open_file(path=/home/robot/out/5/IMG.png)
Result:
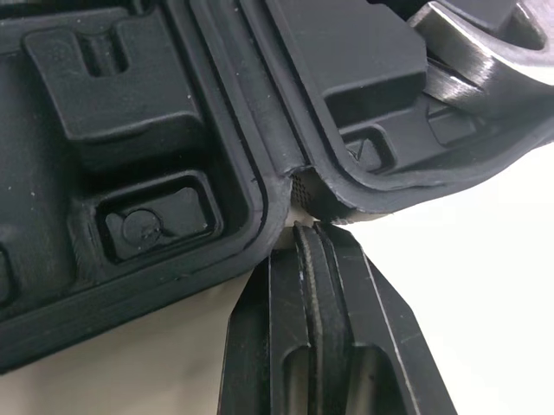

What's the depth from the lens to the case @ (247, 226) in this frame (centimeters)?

6.9

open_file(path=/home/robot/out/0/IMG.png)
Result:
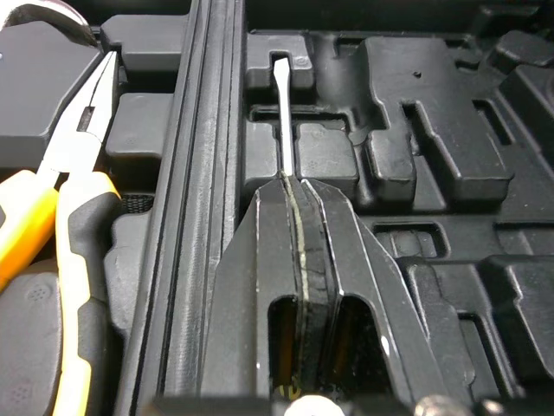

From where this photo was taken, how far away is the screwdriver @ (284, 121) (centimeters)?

12.5

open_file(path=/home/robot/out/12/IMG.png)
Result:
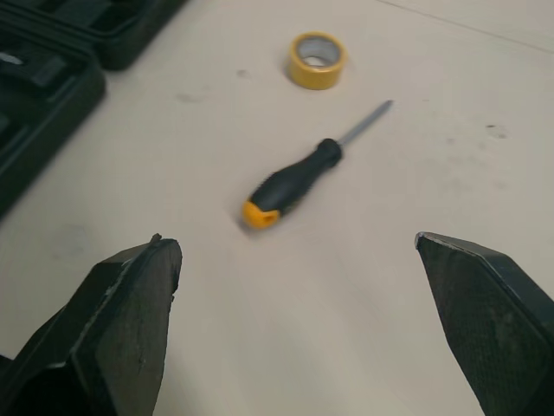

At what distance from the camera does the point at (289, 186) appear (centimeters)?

21.4

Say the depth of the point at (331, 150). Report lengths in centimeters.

23.3

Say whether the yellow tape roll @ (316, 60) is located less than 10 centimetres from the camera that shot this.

no

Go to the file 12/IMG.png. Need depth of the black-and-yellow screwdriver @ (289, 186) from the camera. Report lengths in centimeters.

21.4

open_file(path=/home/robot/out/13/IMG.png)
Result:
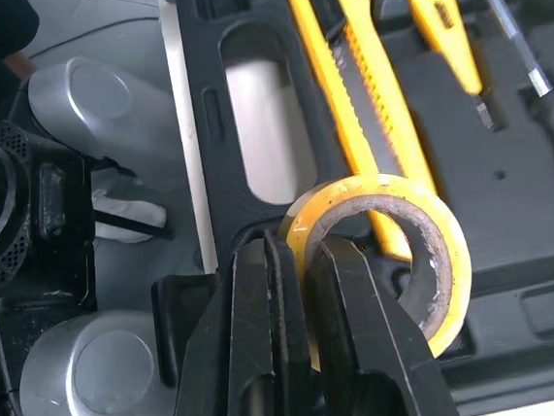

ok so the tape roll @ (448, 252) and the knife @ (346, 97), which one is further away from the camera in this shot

knife

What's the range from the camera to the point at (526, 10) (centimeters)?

16.9

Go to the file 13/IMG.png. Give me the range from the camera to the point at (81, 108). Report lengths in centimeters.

32.1

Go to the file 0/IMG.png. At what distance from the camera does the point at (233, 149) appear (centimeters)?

10.7

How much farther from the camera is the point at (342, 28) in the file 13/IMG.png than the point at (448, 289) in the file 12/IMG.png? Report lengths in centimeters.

8.3

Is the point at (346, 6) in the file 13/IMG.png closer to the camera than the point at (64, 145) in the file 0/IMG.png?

no

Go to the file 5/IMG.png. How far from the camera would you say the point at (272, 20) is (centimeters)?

8.3

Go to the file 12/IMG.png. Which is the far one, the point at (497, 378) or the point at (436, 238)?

point at (436, 238)

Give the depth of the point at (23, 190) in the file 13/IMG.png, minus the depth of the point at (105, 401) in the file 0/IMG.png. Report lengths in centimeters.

16.6

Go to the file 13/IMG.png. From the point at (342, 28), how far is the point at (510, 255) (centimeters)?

11.4

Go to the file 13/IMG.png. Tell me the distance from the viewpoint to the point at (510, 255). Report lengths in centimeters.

13.5

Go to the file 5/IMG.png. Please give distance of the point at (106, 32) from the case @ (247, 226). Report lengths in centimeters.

6.2

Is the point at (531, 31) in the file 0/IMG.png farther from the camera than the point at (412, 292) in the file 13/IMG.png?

yes

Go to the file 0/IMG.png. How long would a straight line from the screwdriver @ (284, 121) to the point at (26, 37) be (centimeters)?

11.2

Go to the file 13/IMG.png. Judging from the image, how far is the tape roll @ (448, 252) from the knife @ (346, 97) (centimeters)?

8.8

